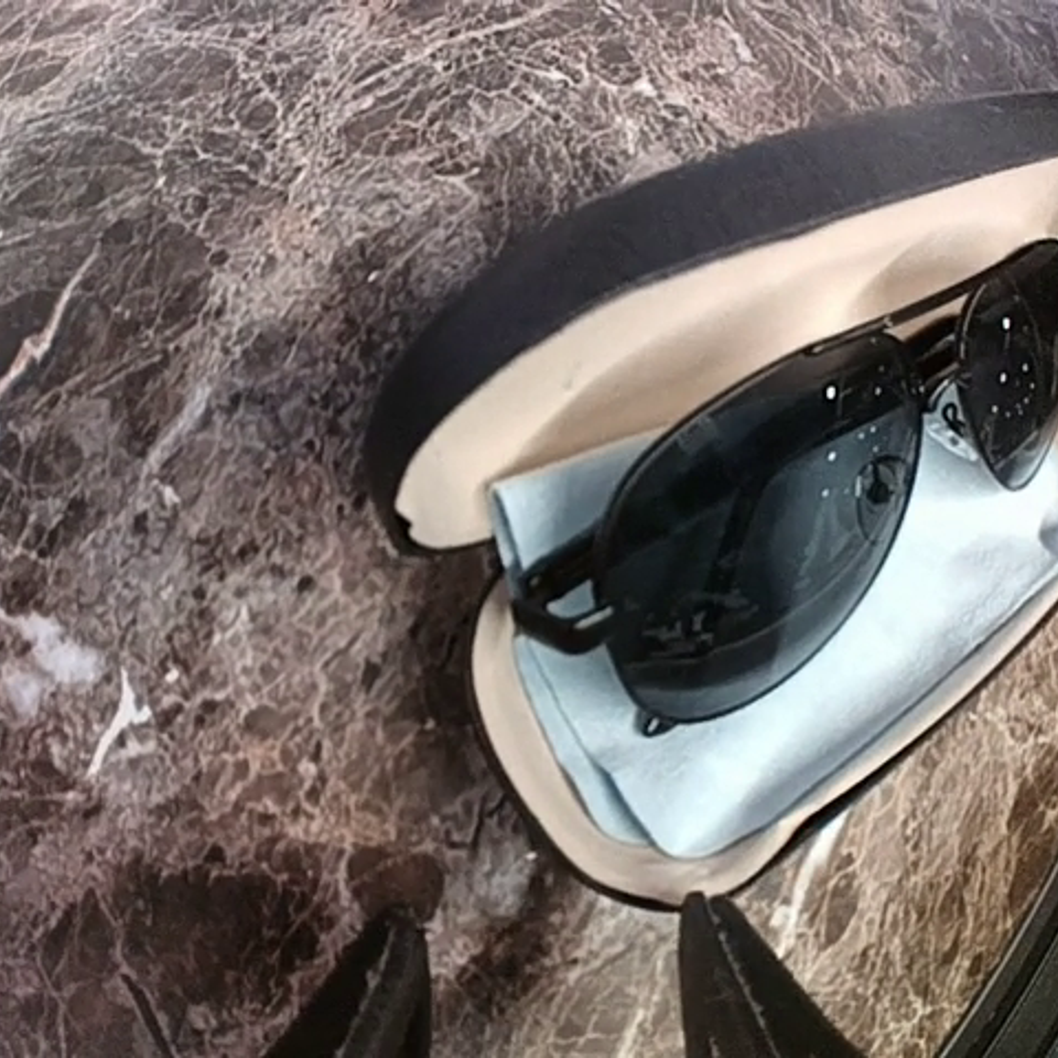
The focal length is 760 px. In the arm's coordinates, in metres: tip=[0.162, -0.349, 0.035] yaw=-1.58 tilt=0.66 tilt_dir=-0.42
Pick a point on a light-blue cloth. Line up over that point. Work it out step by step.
Light-blue cloth: at (981, 534)
Where the gripper would land: (513, 888)
Offset right in the image ≈ 0.088 m
Offset up in the image ≈ 0.058 m
Image right, in the arm's axes = (cos(yaw), sin(yaw)) = (cos(-1.58), sin(-1.58)) = (-0.009, -1.000)
Image up, in the arm's axes = (-sin(yaw), cos(yaw)) = (1.000, -0.009)
Move = offset right × image right + offset up × image up = 0.088 × (-0.009, -1.000) + 0.058 × (1.000, -0.009) = (0.057, -0.089) m
Goal = tip + move = (0.162, -0.349) + (0.057, -0.089) = (0.219, -0.438) m
Length of the move = √(0.057² + (-0.089)²) = 0.106 m
Lined up already (within 0.02 m)? 0.106 ≥ 0.02, so no
